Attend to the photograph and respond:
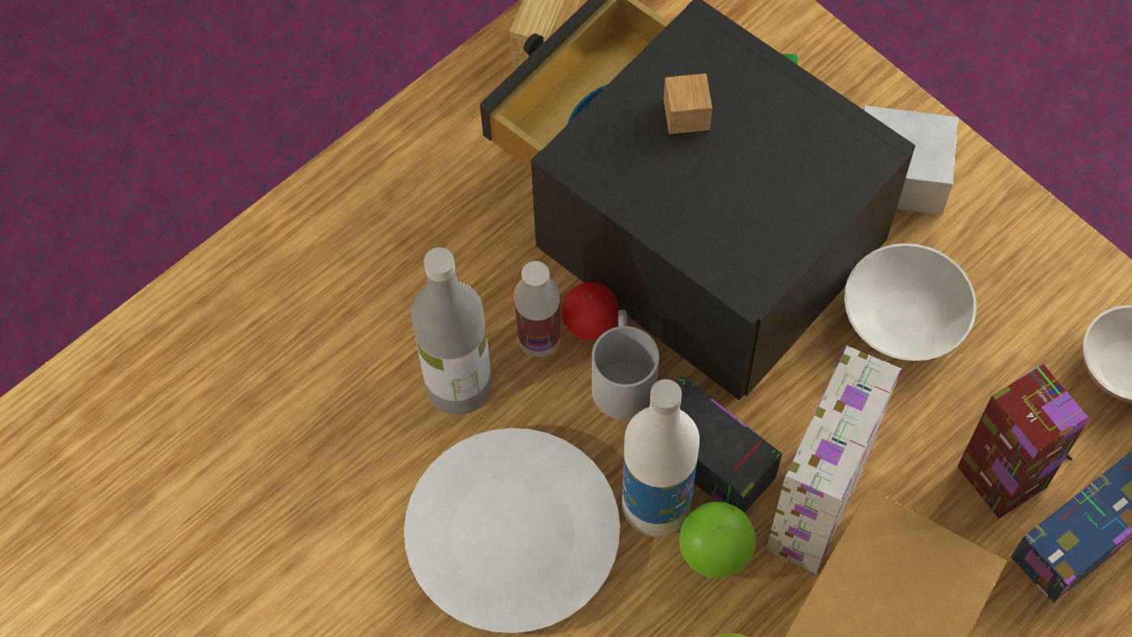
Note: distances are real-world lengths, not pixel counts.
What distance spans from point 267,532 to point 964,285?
836mm

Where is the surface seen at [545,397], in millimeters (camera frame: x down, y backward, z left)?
(90, -2076, 23)

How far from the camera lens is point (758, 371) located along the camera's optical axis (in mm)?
2037

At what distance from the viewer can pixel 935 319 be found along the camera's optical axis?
6.914ft

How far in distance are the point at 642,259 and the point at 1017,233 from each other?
19.36 inches

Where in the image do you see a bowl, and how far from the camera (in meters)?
[910,301], 2.118 meters

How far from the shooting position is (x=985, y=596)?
1867 mm

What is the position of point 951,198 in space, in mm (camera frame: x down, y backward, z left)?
(-144, -2183, -461)

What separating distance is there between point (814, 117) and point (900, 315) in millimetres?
267

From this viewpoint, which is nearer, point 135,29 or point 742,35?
point 742,35

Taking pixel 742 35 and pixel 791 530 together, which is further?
pixel 742 35

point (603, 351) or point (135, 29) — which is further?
point (135, 29)

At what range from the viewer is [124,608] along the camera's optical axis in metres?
1.97

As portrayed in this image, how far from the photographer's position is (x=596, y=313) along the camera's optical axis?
2058 millimetres

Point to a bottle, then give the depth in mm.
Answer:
(451, 338), 1895 mm

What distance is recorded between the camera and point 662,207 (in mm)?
1958

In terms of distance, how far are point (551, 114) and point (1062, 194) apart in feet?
4.78

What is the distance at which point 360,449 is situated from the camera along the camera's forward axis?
2.05 metres

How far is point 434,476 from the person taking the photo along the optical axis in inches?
79.28
